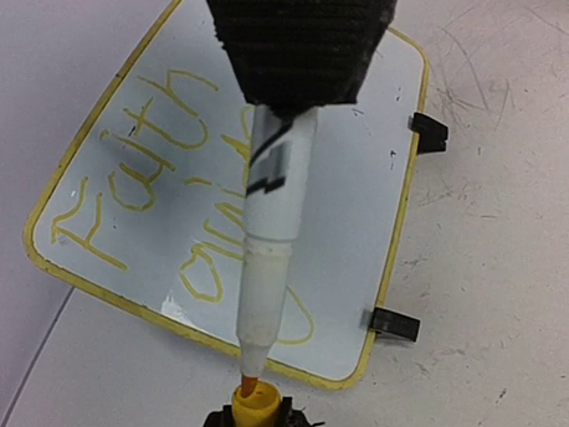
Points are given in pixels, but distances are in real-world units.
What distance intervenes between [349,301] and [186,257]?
10.0 centimetres

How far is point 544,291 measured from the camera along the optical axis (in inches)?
8.97

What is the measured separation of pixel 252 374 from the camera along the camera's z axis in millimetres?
81

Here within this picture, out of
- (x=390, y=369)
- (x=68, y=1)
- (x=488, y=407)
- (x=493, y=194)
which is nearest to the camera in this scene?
(x=488, y=407)

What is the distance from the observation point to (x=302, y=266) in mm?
246

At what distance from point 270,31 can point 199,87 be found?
21.6cm

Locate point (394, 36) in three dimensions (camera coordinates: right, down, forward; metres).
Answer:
(0.098, -0.155, 0.343)

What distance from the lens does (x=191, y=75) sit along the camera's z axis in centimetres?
25.8

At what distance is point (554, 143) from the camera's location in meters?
0.270

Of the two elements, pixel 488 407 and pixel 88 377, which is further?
pixel 88 377

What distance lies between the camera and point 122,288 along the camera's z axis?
0.675 ft

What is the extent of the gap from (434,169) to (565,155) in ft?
0.347

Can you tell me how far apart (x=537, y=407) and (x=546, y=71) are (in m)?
0.266

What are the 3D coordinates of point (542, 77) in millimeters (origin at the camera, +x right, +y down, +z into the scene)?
(220, -114, 302)

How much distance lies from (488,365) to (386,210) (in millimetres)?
122

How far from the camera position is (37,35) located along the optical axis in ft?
1.538

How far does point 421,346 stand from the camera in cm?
25.6

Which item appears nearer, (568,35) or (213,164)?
(213,164)

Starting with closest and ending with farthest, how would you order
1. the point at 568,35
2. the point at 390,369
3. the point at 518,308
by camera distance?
the point at 518,308
the point at 390,369
the point at 568,35

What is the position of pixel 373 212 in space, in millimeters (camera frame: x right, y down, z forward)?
(59, 0, 276)

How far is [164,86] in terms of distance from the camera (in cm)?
24.9

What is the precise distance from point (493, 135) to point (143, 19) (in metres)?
0.525

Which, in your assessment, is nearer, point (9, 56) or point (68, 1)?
point (9, 56)
